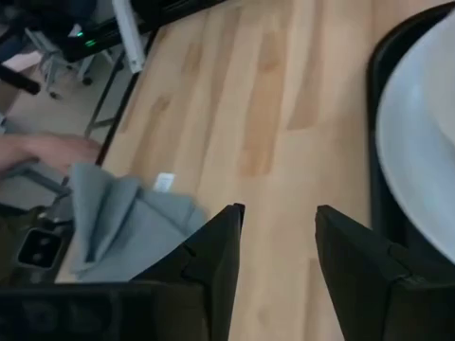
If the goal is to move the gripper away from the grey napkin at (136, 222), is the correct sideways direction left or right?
right

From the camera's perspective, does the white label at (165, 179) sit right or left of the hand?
left

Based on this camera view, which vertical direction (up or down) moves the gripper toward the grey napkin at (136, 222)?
down

